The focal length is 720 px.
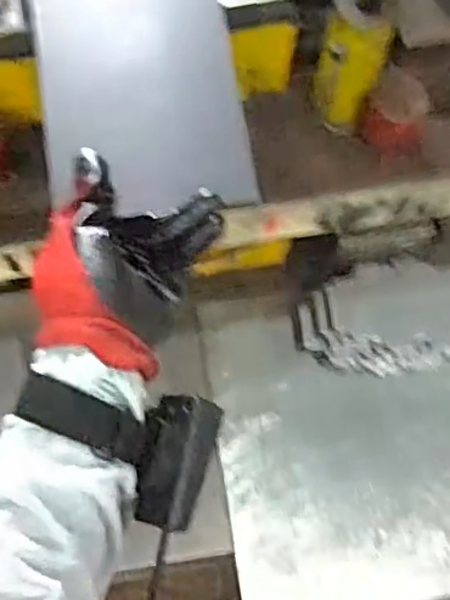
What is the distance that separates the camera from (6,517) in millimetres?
321

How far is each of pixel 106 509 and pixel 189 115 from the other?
0.237 meters

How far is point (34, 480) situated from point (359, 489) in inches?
12.57

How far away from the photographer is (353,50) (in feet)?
1.586

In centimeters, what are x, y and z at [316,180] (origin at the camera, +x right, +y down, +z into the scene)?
(6.5, -8.5, 52.5)

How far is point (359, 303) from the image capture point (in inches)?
22.95

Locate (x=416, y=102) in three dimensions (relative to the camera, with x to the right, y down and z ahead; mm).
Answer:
(130, -134, 502)

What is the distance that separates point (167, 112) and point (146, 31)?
5.6 centimetres

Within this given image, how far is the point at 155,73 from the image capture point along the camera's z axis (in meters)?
0.444

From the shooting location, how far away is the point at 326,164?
52.8 cm

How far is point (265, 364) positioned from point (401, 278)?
5.20 inches

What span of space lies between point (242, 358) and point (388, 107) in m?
0.225

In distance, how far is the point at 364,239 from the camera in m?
0.574

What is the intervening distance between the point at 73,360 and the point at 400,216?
12.34 inches

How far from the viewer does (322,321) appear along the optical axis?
58.2 cm

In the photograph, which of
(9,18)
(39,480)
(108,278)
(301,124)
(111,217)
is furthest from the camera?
(301,124)

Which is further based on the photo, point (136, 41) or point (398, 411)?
point (398, 411)

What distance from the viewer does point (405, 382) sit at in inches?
23.70

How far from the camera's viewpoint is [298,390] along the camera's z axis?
1.945ft

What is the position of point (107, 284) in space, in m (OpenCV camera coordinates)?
(-0.061, -0.008, 0.366)

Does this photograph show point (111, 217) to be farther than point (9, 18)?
No

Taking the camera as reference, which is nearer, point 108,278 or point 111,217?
point 108,278

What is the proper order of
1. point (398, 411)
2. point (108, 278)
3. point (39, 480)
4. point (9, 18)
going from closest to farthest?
point (39, 480) < point (108, 278) < point (9, 18) < point (398, 411)
